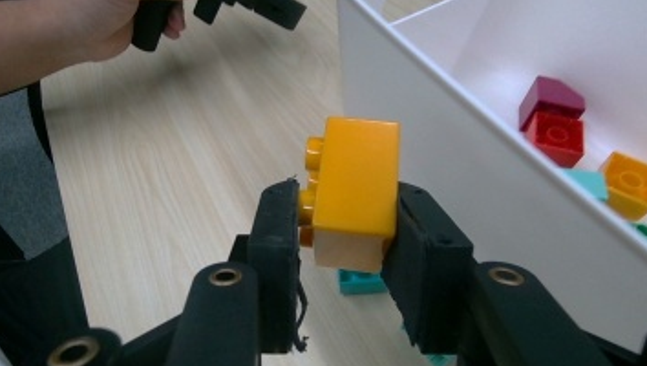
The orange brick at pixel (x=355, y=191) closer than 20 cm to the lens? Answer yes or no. yes
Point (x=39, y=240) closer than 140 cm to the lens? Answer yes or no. yes
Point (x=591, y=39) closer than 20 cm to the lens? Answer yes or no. no
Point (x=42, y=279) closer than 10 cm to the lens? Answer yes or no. no
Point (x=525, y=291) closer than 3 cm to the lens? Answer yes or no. no
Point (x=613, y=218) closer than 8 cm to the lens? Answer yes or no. no
